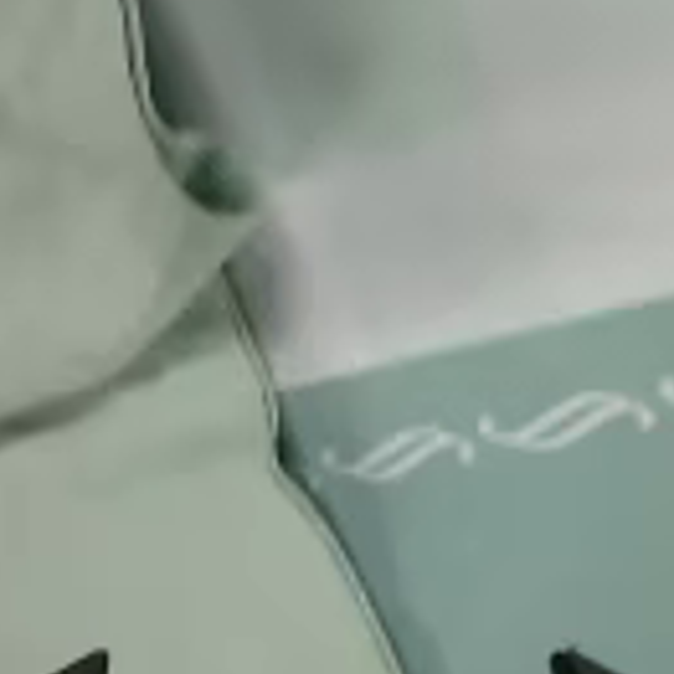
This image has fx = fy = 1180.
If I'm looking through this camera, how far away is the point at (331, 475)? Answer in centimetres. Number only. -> 25.6
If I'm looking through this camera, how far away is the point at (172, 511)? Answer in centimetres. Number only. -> 27.6
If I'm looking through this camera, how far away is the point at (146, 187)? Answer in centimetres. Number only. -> 25.2
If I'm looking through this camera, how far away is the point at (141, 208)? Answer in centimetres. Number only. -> 25.4
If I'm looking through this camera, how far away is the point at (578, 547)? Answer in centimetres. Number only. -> 23.9
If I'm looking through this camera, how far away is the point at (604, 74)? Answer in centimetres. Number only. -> 20.9
